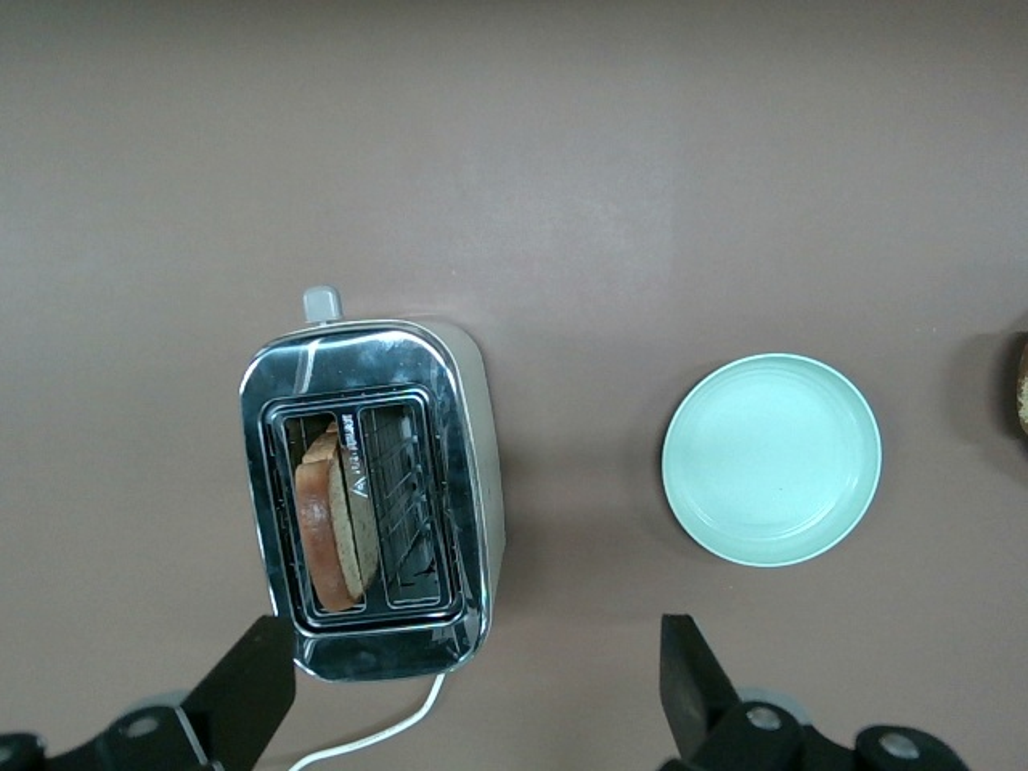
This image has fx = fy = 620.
Prompt: Need depth of the toaster from the camera. Reply in plain English.
Response: The distance from the camera to the toaster is 0.405 meters.

Prompt: Where along the depth axis is the pale green plate, counting from the camera? Reply in plain English.
Response: The distance between the lens and the pale green plate is 0.579 meters.

Prompt: Let me know whether the pale green plate exceeds 0.13 meters in width. Answer yes or no.
Response: yes

